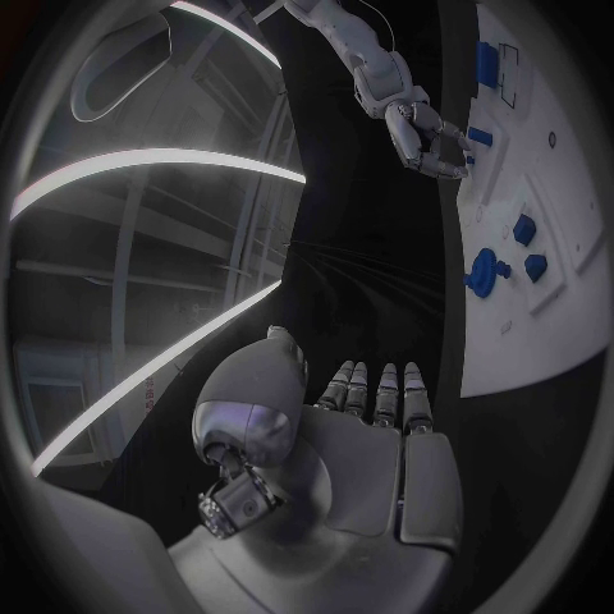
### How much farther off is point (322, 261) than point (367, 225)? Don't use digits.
eighteen centimetres

